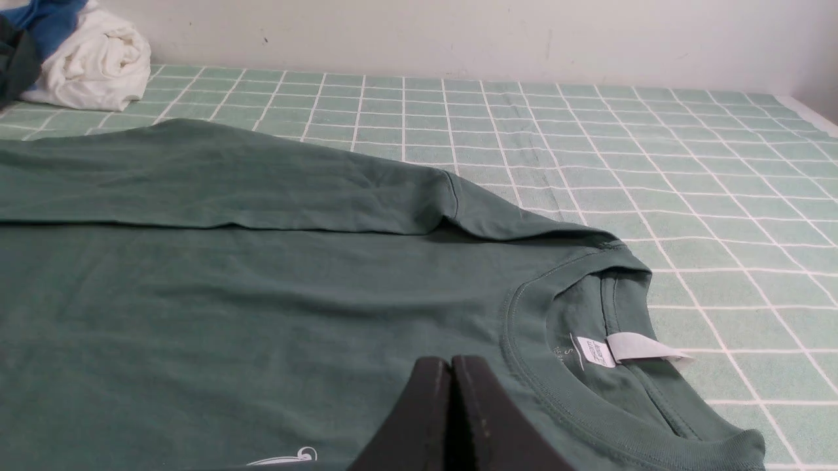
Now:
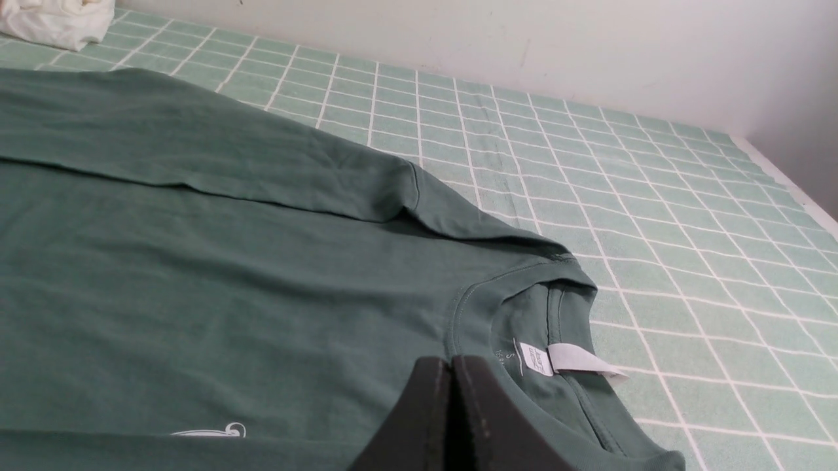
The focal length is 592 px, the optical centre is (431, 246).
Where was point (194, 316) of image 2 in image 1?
[256, 349]
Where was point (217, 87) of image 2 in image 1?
[254, 126]
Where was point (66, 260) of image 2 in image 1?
[133, 310]
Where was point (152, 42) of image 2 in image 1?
[188, 91]
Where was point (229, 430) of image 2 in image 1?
[301, 455]
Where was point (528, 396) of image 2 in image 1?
[591, 390]
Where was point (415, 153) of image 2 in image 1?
[450, 161]
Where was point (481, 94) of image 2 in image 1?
[509, 92]
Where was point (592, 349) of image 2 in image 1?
[653, 335]
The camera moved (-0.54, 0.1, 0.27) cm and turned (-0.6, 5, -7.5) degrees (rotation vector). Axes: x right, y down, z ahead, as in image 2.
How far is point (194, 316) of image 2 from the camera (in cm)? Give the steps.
Match in image 1: (256, 349)
Lens distortion: small
Without the rotation = (256, 349) rotated by (0.6, -5, 7.5) degrees = (187, 318)
Disparity in x = 187 - 194 = -7 px, too small to triangulate
Estimated depth ~ 31.6 cm
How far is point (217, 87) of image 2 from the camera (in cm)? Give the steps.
Match in image 1: (254, 126)
Lens distortion: small
Without the rotation = (254, 126) rotated by (0.6, -5, 7.5) degrees = (214, 90)
Disparity in x = 214 - 217 = -3 px, too small to triangulate
Estimated depth ~ 56.3 cm
